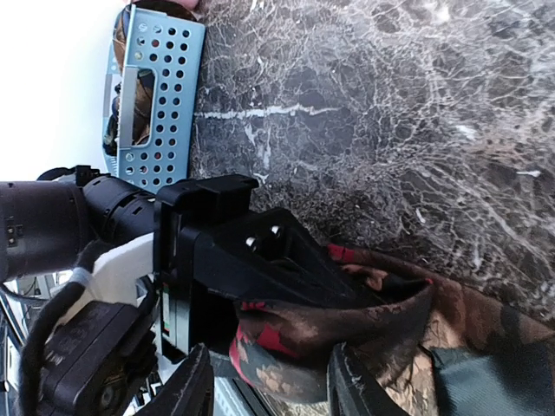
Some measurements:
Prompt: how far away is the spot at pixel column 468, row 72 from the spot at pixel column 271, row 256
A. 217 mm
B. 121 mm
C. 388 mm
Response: B

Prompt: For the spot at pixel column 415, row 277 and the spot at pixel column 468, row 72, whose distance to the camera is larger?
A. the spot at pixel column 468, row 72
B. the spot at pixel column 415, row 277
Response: B

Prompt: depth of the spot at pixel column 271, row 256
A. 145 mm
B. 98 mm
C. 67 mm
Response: A

